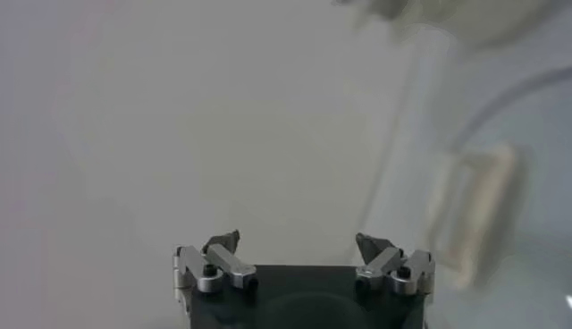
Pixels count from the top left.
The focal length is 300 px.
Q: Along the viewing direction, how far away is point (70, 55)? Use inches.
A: 26.3 in
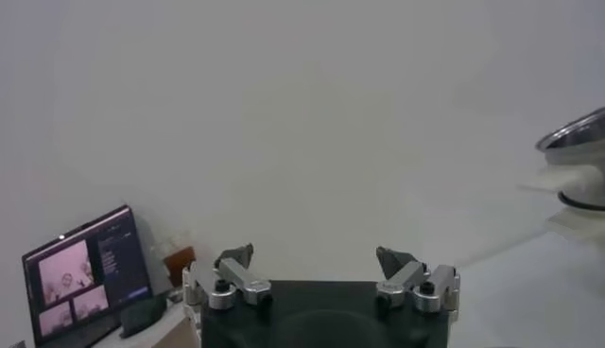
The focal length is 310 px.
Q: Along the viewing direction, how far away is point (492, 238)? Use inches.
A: 26.1 in
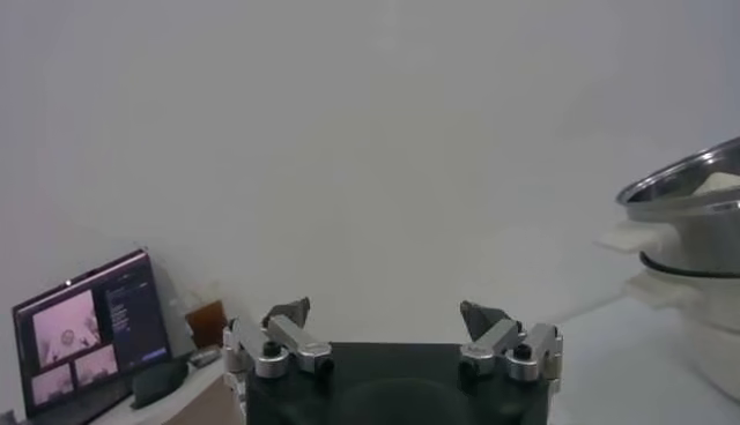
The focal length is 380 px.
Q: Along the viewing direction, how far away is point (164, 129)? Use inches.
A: 31.0 in
